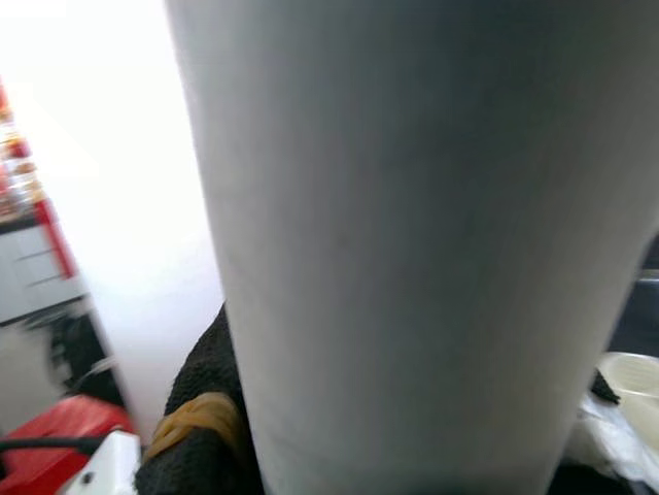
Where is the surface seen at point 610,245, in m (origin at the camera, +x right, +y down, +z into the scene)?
(0.038, 0.001, 0.056)

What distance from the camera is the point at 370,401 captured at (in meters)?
0.061

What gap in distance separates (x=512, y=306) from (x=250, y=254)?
0.037m

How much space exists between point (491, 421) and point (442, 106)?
0.151 feet

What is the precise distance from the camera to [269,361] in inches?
2.58

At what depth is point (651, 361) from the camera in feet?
1.188

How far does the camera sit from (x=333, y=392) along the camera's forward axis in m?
0.062

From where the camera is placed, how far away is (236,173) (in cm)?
5.8

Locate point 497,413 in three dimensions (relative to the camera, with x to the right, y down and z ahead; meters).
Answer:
(0.025, 0.025, 0.062)

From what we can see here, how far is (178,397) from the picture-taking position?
2.82 inches

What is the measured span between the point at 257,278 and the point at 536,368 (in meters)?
0.043

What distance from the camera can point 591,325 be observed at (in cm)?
6.1

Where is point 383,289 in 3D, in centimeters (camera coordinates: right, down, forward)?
(0.7, 0.6, 5.5)

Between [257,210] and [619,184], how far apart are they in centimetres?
4.7

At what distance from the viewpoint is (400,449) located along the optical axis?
0.210 ft

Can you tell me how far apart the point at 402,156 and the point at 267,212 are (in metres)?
0.020

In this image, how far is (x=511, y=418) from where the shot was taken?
6.2 cm
